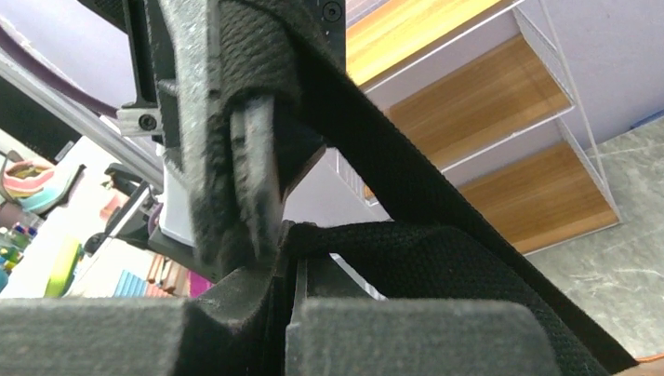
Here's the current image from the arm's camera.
Input: Estimate the camera's range to the black straps at (x=434, y=225). Give it in cm. Digits only.
Output: 11.4
Input: Does the gap between the lens and the point at (x=227, y=359) exceed 7 cm? (yes/no)
Output: No
Input: From this vantage point, how far off is the point at (x=110, y=200)? Give it in cm. Digits only.
Output: 290.4
Input: Please identify which of the point at (x=433, y=0) and the point at (x=473, y=46) is nearest the camera.
Output: point at (x=433, y=0)
Input: The point at (x=595, y=73): less than 40 cm from camera? (yes/no)
Output: No
